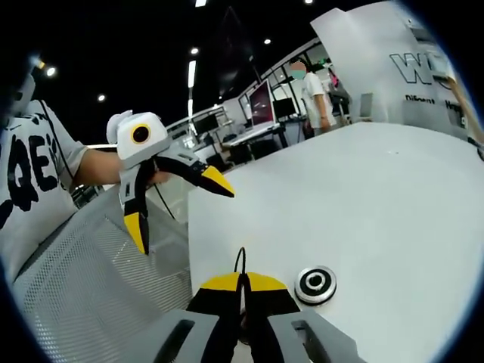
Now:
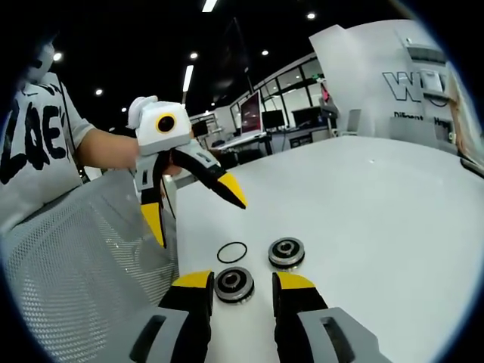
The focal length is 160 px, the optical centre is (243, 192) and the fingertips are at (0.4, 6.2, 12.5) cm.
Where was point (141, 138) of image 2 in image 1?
[120, 153]
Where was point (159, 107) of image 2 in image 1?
[131, 119]
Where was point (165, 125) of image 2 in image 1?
[141, 136]
